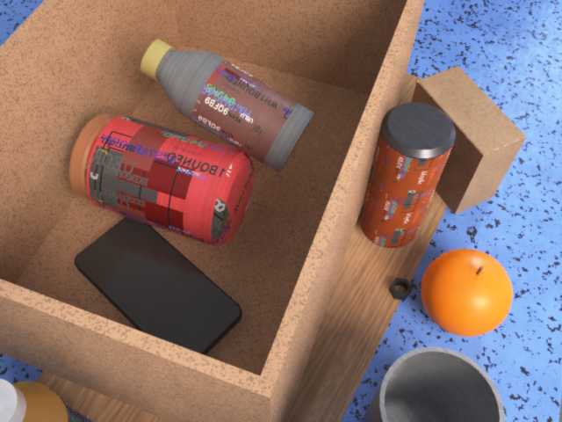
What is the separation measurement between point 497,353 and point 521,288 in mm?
65

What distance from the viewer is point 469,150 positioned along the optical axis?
1.515 feet

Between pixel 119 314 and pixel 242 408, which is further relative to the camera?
pixel 119 314

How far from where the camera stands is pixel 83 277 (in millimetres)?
480

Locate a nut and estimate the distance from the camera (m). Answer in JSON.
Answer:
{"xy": [402, 283], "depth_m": 0.477}

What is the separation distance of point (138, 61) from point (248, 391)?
0.40m

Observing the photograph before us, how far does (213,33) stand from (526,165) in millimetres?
349

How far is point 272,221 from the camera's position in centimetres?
51.2

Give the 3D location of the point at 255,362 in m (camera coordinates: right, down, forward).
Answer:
(-0.020, 0.118, 0.441)

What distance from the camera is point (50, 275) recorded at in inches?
18.93

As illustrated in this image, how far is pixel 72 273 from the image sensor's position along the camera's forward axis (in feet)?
1.58

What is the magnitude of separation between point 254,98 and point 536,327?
0.29m

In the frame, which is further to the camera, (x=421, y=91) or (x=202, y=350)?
(x=421, y=91)

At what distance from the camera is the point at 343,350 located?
17.71 inches

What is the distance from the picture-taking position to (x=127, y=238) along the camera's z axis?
0.49m

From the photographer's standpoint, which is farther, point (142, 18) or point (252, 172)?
point (142, 18)

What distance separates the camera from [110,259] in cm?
48.0

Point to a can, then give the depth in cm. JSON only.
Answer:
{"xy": [405, 172], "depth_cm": 40.7}

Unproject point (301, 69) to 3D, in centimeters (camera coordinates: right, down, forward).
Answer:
(2.2, -15.1, 60.4)
